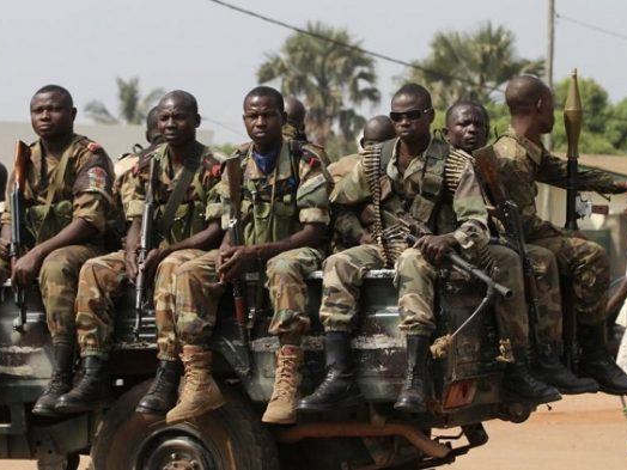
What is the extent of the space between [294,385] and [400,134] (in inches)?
55.0

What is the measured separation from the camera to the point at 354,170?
8.17m

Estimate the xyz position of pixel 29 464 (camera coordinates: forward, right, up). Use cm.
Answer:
(1209, -209, -169)

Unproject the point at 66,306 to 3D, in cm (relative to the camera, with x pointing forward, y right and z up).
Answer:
(809, -122, -35)

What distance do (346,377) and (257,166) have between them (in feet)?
4.17

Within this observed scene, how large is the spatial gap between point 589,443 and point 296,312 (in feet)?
21.1

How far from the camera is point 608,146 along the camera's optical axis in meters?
53.0

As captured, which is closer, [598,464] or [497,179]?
[497,179]

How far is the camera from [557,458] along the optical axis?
1220cm

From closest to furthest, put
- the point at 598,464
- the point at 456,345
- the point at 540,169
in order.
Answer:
1. the point at 456,345
2. the point at 540,169
3. the point at 598,464

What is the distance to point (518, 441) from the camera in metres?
13.6

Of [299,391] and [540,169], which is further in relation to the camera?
[540,169]

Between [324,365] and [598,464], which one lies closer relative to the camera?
[324,365]

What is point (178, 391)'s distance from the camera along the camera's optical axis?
7.89 m

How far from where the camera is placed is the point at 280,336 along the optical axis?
24.8 ft

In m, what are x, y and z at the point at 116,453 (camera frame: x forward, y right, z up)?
(8.10, -0.97, -1.08)

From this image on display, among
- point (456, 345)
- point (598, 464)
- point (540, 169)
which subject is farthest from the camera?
point (598, 464)

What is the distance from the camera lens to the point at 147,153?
872 cm

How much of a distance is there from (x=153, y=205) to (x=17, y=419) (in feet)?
4.33

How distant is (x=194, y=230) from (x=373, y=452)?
1.48 metres

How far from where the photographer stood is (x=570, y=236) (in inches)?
345

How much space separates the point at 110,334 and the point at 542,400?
6.95 ft

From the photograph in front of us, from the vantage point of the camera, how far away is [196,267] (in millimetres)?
7813
